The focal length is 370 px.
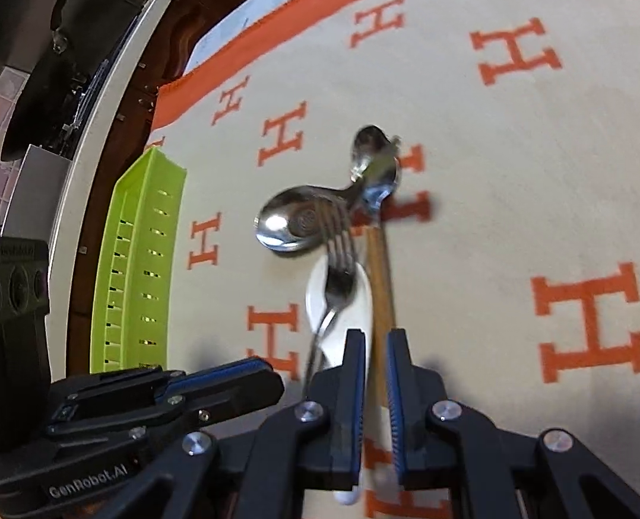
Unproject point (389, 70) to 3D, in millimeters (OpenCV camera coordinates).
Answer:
(42, -122, 208)

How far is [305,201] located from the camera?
20.3 cm

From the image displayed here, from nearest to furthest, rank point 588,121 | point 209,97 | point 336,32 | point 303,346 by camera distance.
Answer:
1. point 588,121
2. point 303,346
3. point 336,32
4. point 209,97

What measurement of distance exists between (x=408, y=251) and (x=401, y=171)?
4.5 cm

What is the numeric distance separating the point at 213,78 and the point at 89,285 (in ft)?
1.10

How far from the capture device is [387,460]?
0.15 m

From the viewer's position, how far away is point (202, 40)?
507 mm

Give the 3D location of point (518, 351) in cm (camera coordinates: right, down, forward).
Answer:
(7.9, 3.8, 12.7)

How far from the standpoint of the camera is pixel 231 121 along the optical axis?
1.055 feet

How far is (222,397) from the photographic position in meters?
0.14

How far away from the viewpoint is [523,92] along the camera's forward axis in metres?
0.15

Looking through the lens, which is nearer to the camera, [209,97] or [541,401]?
[541,401]

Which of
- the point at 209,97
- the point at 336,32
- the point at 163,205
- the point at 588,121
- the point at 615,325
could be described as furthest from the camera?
the point at 209,97

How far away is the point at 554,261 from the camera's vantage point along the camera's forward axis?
0.12 meters

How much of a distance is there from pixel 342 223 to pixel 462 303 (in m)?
0.07

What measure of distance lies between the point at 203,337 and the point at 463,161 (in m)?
0.22

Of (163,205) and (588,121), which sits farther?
(163,205)

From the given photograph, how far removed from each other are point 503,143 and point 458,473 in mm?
145

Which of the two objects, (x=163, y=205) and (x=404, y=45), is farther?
(x=163, y=205)

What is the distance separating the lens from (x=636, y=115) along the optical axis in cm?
10.7

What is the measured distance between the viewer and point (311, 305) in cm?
19.8

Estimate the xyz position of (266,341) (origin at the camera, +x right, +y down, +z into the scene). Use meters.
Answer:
(-0.034, 0.051, 0.220)

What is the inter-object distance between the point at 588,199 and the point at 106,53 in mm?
1109
